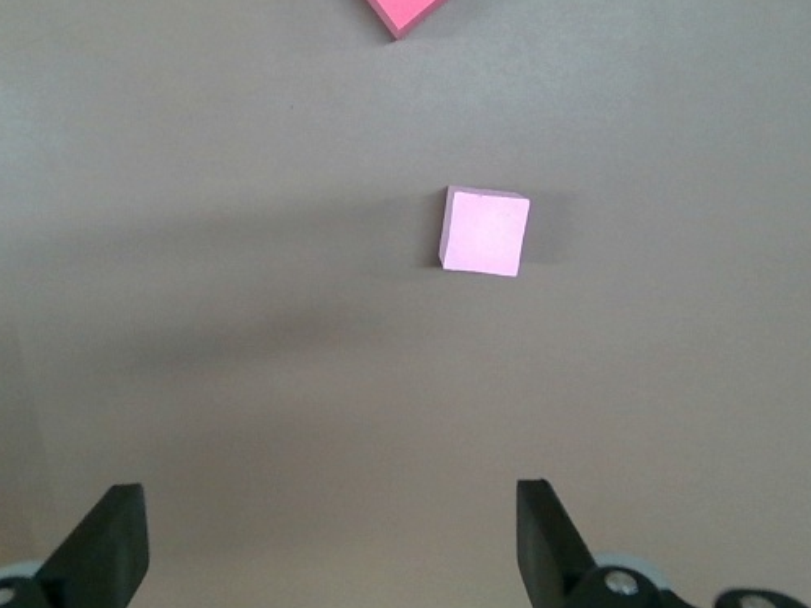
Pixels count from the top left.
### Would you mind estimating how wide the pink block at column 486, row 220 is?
6.4 centimeters.

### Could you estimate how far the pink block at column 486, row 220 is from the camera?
49.2 centimeters.

